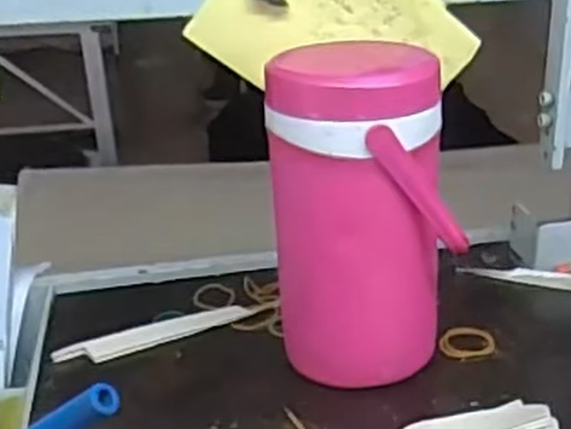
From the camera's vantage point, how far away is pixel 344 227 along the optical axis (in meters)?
0.613

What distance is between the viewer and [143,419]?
0.646m

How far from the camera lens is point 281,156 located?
2.050 ft

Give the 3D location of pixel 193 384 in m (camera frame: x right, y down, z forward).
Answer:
(-0.067, 0.127, 0.679)

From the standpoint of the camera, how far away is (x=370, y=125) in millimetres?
575

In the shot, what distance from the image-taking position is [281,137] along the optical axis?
0.610 metres

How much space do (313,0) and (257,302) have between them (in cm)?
26.3

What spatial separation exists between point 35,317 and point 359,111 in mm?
421

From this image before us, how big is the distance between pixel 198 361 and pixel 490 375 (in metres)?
0.227

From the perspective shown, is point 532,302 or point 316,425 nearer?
point 316,425

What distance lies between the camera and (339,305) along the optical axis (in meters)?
0.633

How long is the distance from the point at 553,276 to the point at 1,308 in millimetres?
502

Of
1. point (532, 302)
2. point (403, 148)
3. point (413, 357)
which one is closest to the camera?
point (403, 148)

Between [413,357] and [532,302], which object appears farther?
[532,302]

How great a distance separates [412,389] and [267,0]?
33.8 centimetres

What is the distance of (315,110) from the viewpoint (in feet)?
1.910

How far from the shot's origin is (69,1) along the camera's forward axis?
74.5 centimetres

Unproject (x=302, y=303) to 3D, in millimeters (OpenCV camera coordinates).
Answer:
(13, 65, 650)

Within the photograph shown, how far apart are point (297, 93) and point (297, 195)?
0.072 metres

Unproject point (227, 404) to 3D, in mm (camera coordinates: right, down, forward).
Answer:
(-41, 136, 649)

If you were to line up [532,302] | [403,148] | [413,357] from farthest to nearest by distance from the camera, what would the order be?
[532,302] > [413,357] > [403,148]

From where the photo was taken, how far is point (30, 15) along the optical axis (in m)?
0.749
